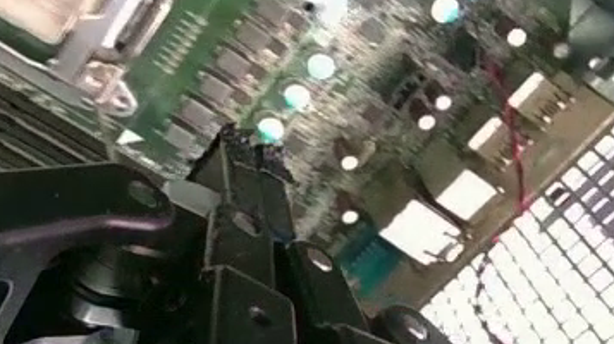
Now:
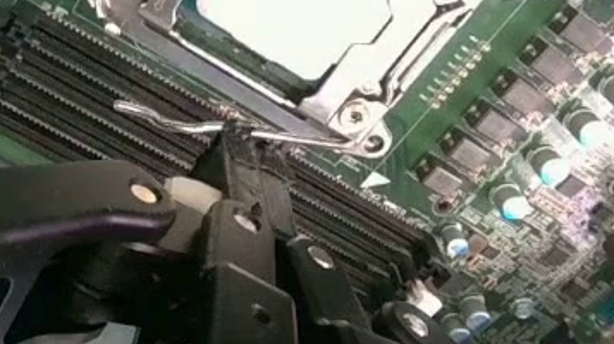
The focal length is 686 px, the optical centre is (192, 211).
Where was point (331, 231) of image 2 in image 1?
hidden
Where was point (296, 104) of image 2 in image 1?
[45, 66]
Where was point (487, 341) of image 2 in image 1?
hidden
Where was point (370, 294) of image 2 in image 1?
hidden
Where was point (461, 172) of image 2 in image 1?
[195, 129]
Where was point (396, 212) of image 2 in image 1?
[152, 167]
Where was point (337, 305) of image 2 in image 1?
on the gripper
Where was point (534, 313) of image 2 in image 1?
hidden
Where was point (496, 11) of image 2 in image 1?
out of view
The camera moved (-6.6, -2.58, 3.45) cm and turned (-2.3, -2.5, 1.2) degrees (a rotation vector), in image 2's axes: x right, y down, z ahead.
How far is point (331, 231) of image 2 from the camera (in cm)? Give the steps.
Same point in image 1: hidden, so can't triangulate
Depth ≈ 21.0 cm
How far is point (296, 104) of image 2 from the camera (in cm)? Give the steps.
Same point in image 1: (45, 66)
Lens distortion: small
Without the rotation = (45, 66) rotated by (2.3, 2.5, -1.2) degrees = (72, 41)
Parallax in x = 72 - 296 = -224 px
Pixels from centre = 72 - 192 = -120 px
Depth = (focal length × move right - pixels from centre × move ahead) / parallax = (686 × (-6.6) - (-120) × 3.45) / (-224) = (-4527.6 - (-414)) / (-224) = -4113.6 / (-224) = 18.4 cm
